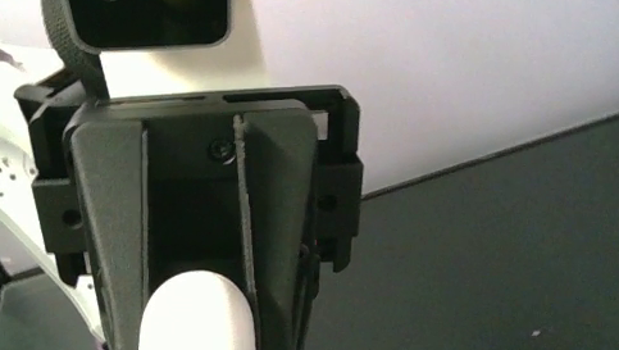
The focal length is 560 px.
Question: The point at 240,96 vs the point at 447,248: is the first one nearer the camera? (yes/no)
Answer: yes

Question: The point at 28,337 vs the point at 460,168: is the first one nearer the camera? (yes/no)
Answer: yes

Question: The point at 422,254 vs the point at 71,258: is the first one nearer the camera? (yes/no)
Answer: no

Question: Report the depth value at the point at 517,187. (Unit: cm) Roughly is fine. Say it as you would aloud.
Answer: seventy-six centimetres

